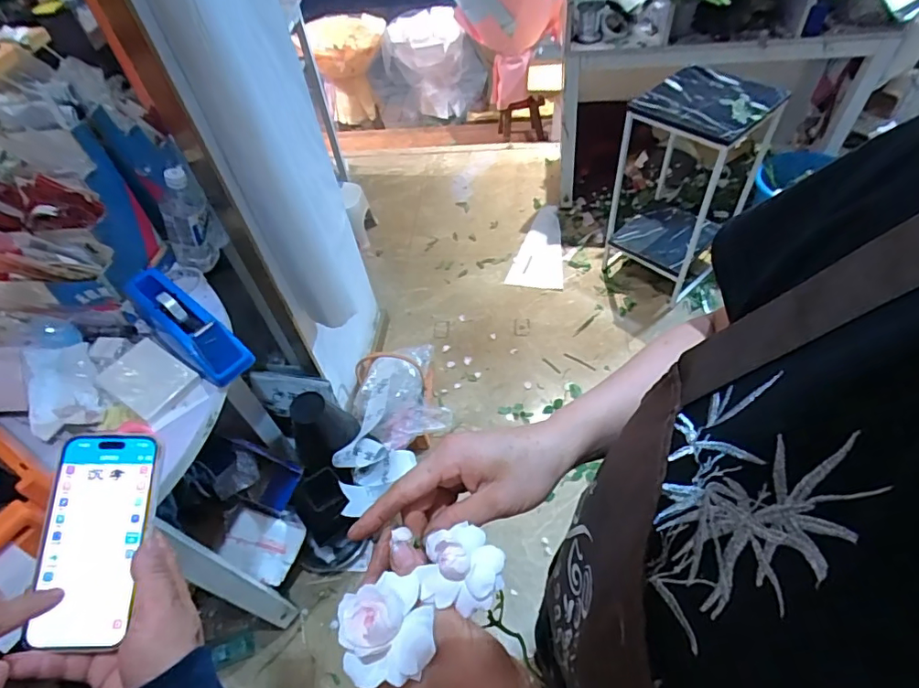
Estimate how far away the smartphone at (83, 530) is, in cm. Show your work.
Edges: (115, 434), (71, 652)
Actual size parallel to the image plane: about 16.2 cm
Size in the image = sqrt((115 - 71)^2 + (652 - 434)^2) = 222 px
Focal length: about 520 px
Distance from the camera = focal length * actual size / size in the image = 520 * 16.2 / 222 = 37.9 cm
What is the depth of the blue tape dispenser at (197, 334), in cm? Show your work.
Edges: (129, 280), (240, 375)
Actual size parallel to the image plane: about 22.7 cm
Size in the image = sqrt((240 - 129)^2 + (375 - 280)^2) = 146 px
Distance from the camera = focal length * actual size / size in the image = 520 * 22.7 / 146 = 80.8 cm
